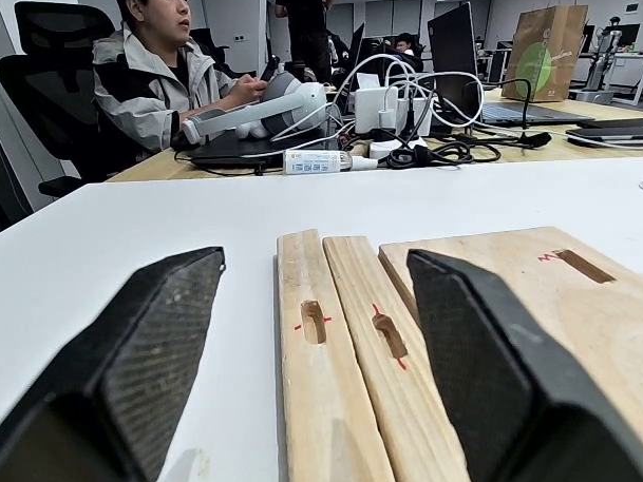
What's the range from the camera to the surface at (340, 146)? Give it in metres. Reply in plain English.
Looks like 0.570 meters.

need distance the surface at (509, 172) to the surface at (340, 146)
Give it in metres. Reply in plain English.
Roughly 0.267 meters in a straight line.

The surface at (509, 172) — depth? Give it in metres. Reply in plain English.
About 0.435 meters from the camera.

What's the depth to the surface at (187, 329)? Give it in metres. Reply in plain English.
Looks like 0.074 meters.

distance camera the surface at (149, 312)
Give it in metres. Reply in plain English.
About 0.060 meters from the camera.

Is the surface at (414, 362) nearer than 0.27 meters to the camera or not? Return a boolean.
True

